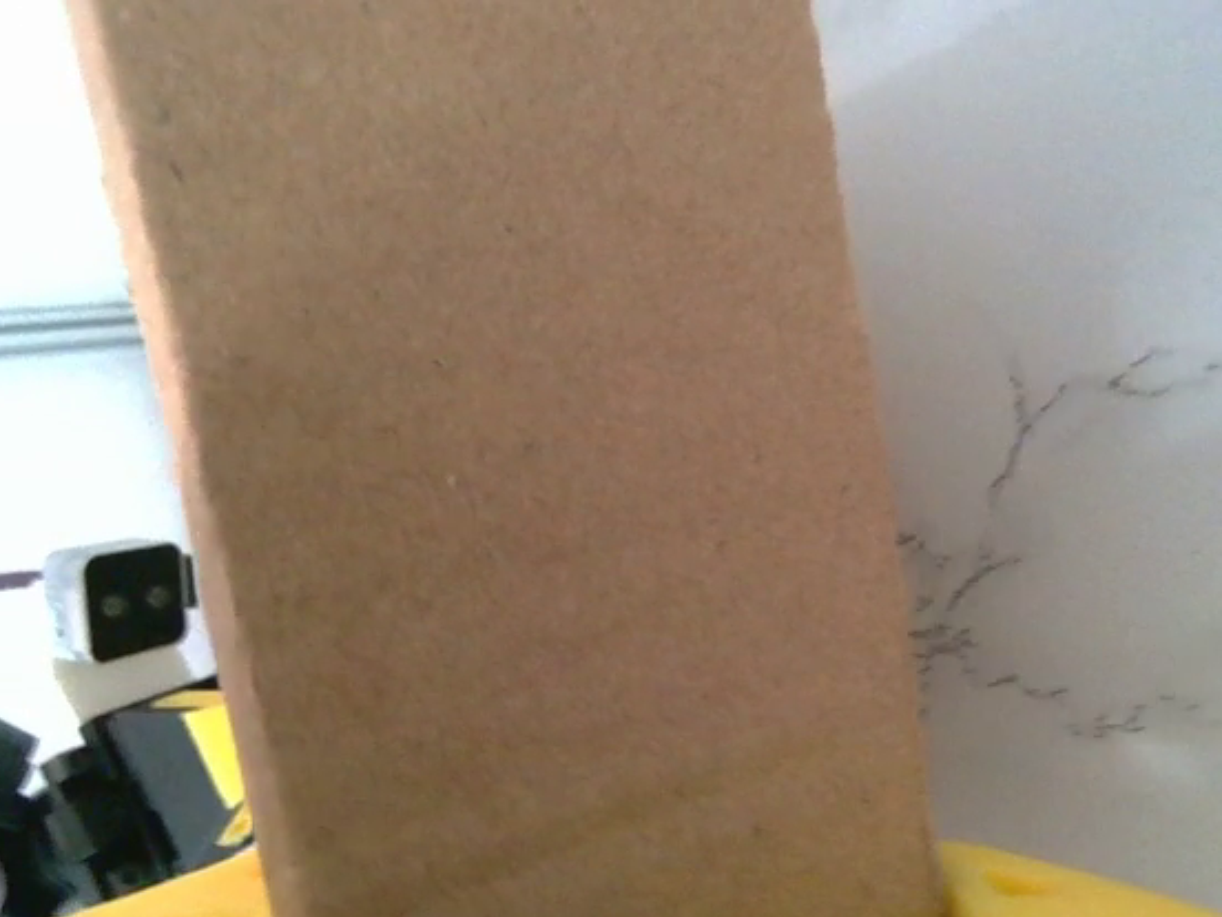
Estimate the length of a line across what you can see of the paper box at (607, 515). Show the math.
Actual span ≈ 5.3 cm
Edges: (205, 583), (882, 469)
Span in the image = √((882 − 205)² + (583 − 469)²) = 687 px
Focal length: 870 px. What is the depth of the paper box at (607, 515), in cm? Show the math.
Depth = focal length × actual span ÷ span in the image = 870 × 5.3 ÷ 687 = 6.7 cm
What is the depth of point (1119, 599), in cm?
10.6
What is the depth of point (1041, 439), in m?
0.11
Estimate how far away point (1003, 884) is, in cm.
7.7
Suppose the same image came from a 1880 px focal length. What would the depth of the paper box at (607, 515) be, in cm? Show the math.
Depth = focal length × actual span ÷ span in the image = 1880 × 5.3 ÷ 687 = 14.5 cm
